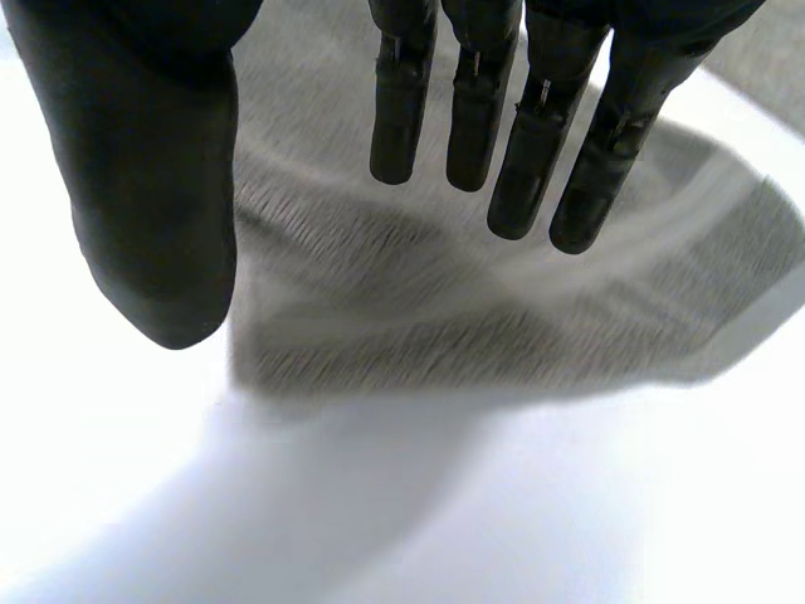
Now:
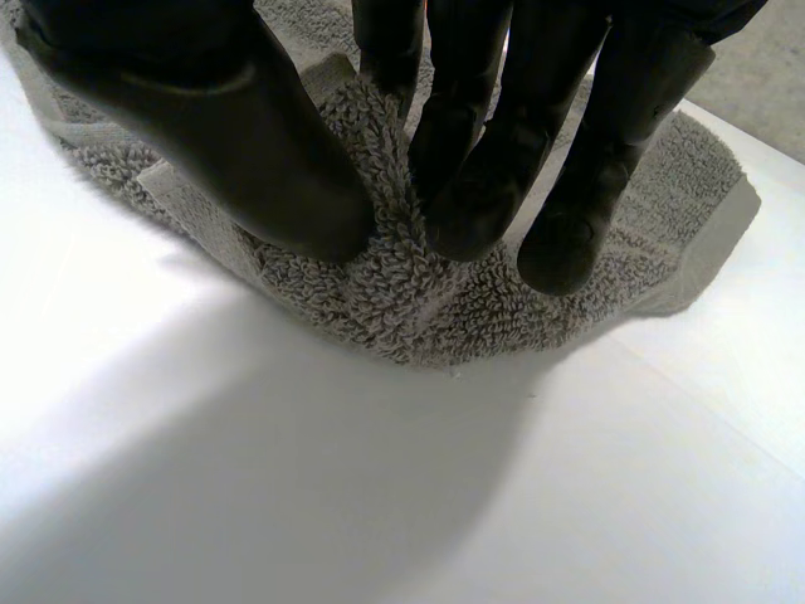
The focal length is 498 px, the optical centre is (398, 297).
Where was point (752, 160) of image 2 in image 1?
out of view
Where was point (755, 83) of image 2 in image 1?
out of view
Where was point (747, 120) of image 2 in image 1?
out of view
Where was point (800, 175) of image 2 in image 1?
out of view
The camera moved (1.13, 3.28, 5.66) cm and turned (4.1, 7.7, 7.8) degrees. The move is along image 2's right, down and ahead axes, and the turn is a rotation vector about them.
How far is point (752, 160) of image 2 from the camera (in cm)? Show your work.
In image 1: out of view, so can't triangulate
Estimated depth: about 49.6 cm
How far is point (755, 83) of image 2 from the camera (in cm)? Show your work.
In image 1: out of view, so can't triangulate
Estimated depth: about 54.8 cm
